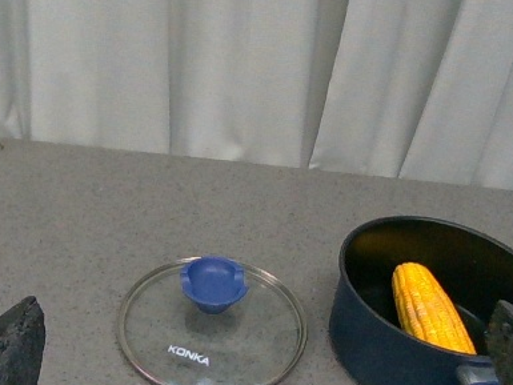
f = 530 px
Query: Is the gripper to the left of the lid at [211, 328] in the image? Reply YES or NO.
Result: NO
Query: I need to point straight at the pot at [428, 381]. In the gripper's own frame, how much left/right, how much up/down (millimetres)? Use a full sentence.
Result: The sideways and vertical offset from the gripper's axis to the pot at [428, 381] is 146 mm to the right and 224 mm down.
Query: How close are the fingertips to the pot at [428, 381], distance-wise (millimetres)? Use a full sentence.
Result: The distance separating the pot at [428, 381] from the fingertips is 330 mm.
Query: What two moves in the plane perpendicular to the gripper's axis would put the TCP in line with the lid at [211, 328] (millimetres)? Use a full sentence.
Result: In the tool frame, pointing the fingers straight at the lid at [211, 328] calls for a shift of 11 mm to the left and 255 mm down.
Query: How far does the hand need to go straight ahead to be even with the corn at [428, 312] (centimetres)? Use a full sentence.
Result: The approach depth from the fingertips to the corn at [428, 312] is about 25.4 cm.
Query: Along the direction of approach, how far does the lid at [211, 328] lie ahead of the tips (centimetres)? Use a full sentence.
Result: The remaining forward travel before the fingers are even with the lid at [211, 328] is 28.6 cm.
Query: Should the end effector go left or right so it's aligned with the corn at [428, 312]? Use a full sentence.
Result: To center on the corn at [428, 312], the arm must translate right.
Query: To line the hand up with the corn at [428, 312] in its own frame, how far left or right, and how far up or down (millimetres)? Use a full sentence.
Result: The in-plane displacement from the gripper axis to the corn at [428, 312] amounts to 164 mm to the right and 211 mm down.
